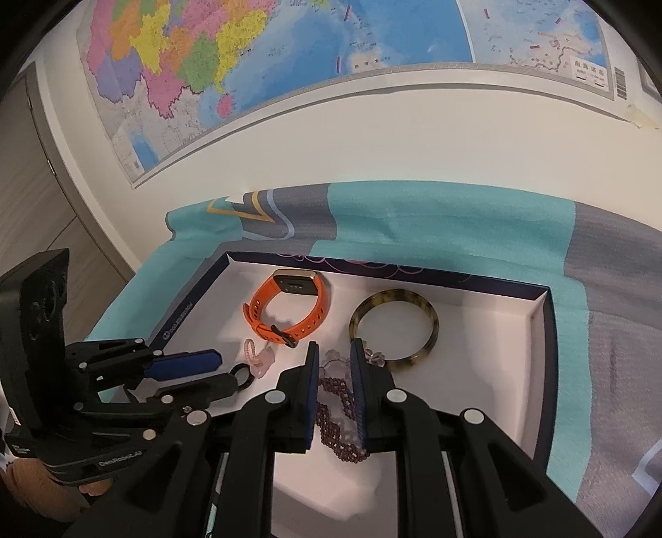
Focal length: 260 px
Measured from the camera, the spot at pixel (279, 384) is 9 cm away.
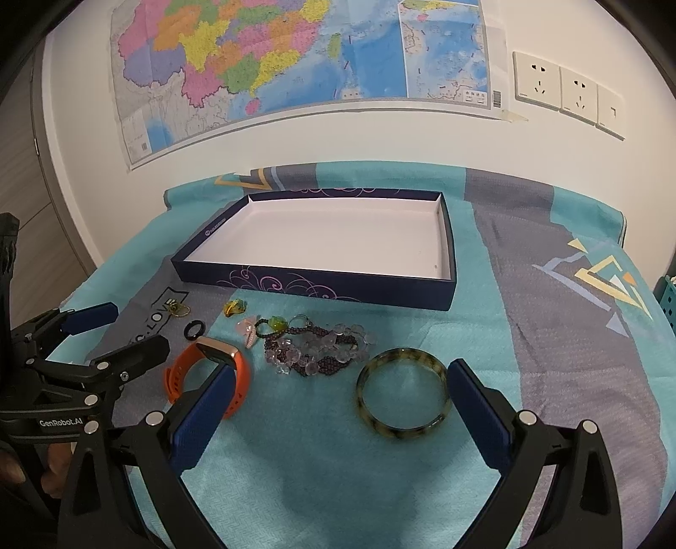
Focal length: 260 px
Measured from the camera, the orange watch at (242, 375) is 16 cm away.
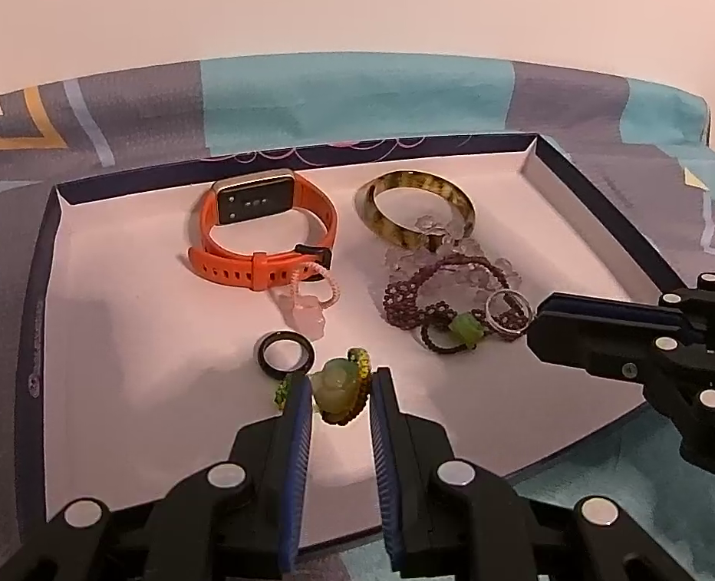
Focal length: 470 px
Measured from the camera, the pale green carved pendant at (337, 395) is 12 cm away.
